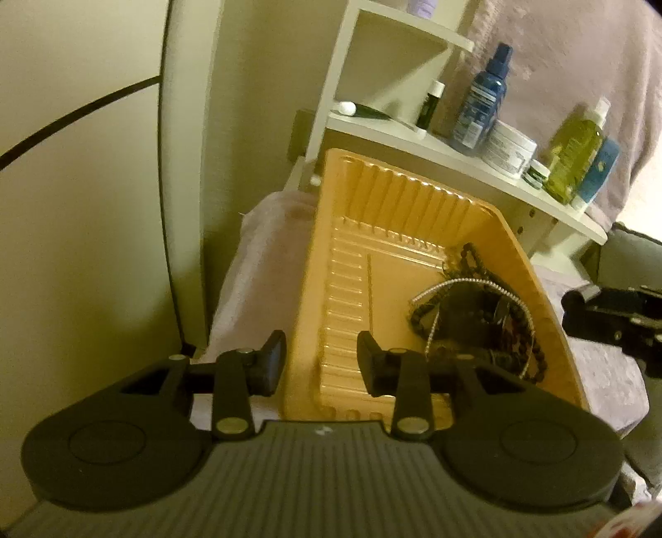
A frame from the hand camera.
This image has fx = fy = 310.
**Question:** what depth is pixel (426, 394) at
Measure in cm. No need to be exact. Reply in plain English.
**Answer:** Its depth is about 7 cm.

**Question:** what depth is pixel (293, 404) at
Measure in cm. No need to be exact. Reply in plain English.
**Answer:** Its depth is about 11 cm.

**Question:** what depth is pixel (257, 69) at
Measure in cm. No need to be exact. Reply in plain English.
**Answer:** Its depth is about 34 cm.

